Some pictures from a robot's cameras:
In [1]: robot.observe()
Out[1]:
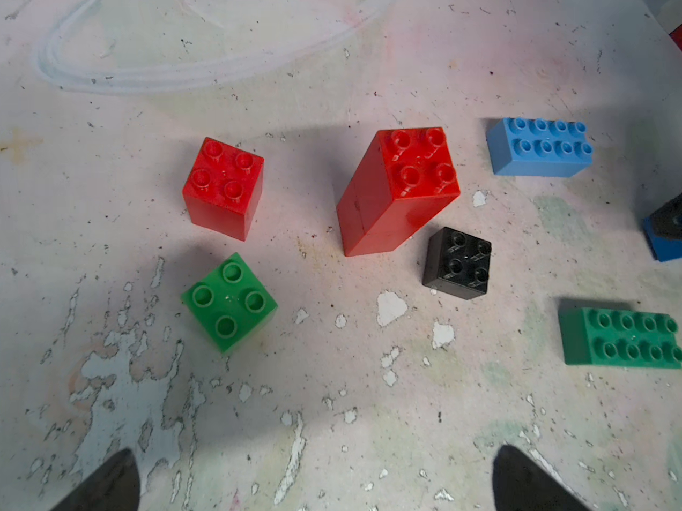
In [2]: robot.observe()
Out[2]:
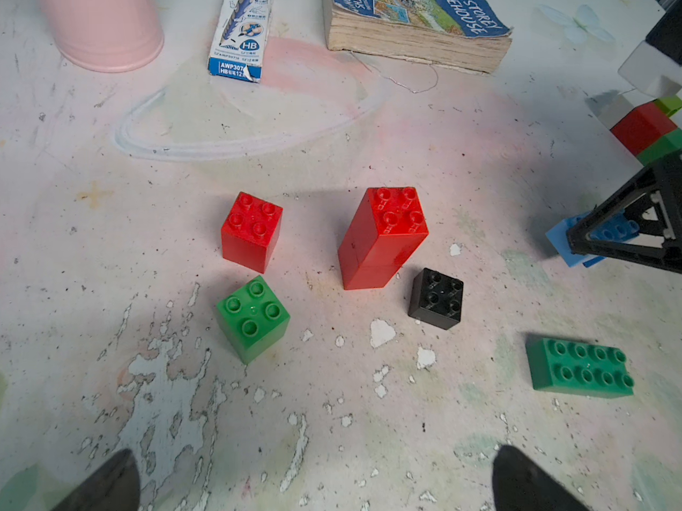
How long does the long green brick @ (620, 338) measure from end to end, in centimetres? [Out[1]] Approximately 7.0 cm
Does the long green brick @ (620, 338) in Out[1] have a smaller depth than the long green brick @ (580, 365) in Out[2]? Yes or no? Yes
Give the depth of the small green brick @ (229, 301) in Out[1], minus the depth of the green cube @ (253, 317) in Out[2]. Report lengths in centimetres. -4.7 cm
